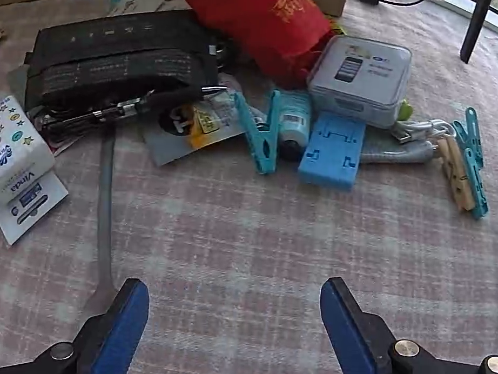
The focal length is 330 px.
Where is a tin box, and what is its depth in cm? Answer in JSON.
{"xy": [361, 78], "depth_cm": 21.3}
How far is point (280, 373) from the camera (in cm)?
16.5
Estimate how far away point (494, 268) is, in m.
0.198
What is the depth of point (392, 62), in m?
0.212
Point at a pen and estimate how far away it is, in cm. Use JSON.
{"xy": [134, 108], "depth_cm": 20.8}
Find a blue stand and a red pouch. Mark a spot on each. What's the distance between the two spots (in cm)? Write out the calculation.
Blue stand: pixel (331, 154), depth ≈ 21.0 cm
Red pouch: pixel (258, 2), depth ≈ 20.9 cm
Difference across the image ≈ 12.0 cm
Depth difference = 21.0 - 20.9 = 0.1 cm
Straight-line distance = √(difference across the image² + depth difference²) = √(12.0² + 0.1²) = 12.0 cm
